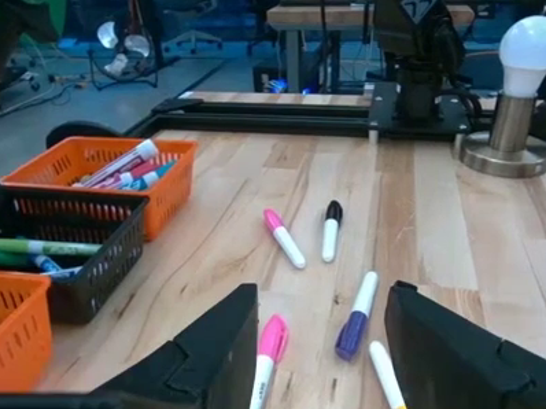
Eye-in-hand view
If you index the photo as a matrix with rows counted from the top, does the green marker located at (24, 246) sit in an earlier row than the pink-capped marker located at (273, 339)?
yes
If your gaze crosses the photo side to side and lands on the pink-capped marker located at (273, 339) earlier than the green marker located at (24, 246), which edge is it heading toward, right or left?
left
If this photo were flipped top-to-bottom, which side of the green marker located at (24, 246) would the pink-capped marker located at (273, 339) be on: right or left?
right
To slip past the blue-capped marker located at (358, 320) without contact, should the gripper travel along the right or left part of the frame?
left
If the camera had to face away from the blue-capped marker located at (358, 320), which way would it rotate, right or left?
left
